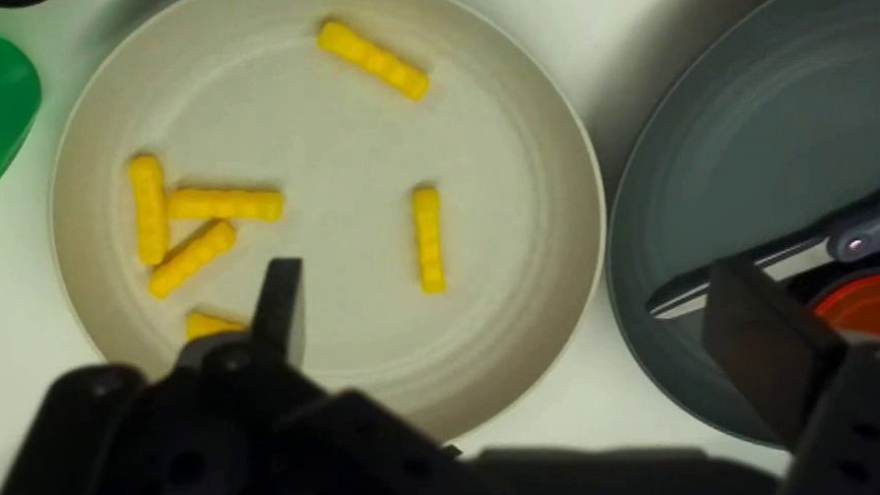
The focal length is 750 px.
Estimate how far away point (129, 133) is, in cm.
34.7
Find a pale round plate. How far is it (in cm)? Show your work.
Pixel: (220, 93)
Edge pixels: (65, 133), (603, 248)
Apparent size = sqrt((603 - 65)^2 + (248 - 133)^2) = 550 px
Actual size ≈ 24.2 cm
Depth = focal length * actual size / apparent size = 750 * 24.2 / 550 = 33.0 cm
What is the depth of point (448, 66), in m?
0.334
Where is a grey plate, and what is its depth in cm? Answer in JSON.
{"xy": [794, 118], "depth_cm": 33.8}
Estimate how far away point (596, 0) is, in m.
0.328
